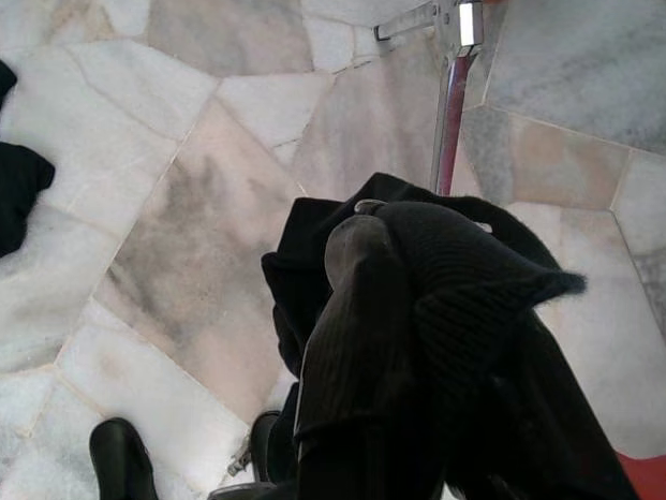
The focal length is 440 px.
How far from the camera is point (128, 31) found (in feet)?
2.460

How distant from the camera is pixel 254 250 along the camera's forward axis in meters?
0.687

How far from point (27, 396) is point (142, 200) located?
33.3cm

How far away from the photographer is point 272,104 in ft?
2.390

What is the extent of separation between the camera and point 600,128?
0.733 m

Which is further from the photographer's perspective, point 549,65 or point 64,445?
point 549,65

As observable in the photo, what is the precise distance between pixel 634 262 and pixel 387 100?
0.485 metres

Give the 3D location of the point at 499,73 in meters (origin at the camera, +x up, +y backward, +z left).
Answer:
(0.305, -0.743, -0.288)

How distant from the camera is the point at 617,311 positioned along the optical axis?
2.272ft

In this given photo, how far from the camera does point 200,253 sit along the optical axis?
685 millimetres

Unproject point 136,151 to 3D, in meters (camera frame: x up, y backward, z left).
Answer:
(0.161, -0.713, 0.321)

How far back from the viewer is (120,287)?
0.675 m

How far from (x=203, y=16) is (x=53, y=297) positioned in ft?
1.733

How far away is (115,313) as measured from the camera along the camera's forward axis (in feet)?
2.190

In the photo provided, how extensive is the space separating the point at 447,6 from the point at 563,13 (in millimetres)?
520
